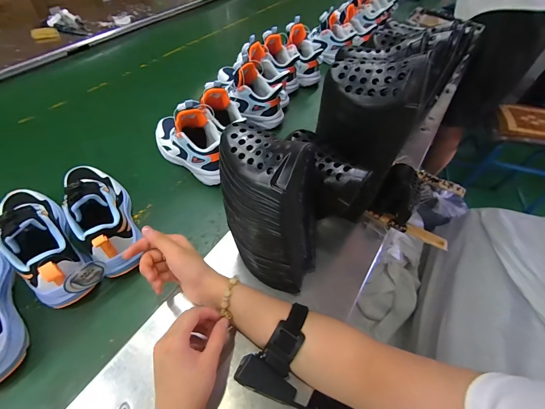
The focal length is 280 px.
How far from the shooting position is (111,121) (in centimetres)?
68.7

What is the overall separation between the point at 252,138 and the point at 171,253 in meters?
0.17

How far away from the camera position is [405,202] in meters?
0.47

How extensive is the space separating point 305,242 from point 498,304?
0.67m

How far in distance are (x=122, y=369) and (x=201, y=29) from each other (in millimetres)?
1810

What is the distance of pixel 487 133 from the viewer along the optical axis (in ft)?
3.86

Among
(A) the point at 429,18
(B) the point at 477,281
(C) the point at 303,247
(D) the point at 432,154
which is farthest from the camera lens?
(D) the point at 432,154

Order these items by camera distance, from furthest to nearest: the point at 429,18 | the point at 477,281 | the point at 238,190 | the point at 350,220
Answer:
the point at 429,18 → the point at 477,281 → the point at 350,220 → the point at 238,190

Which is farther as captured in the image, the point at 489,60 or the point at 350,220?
the point at 489,60

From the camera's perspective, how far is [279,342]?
32.4 centimetres

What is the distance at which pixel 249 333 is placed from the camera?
344 mm

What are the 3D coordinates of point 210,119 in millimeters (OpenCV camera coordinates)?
(-128, -174, 565)

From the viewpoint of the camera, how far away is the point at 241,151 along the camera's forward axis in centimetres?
31.2

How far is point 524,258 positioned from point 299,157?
85.0cm

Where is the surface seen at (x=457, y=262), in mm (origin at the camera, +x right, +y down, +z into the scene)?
(559, 176, 831)

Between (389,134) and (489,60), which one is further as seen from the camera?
(489,60)

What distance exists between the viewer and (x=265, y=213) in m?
0.32

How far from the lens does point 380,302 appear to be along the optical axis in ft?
2.98

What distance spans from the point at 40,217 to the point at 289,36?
0.72 m

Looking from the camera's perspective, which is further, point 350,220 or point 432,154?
point 432,154

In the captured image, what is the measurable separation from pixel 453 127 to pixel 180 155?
3.798 ft

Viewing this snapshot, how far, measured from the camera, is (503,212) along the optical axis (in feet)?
3.00

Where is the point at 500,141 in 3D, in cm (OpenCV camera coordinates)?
(95.7, -26.3, 115.5)
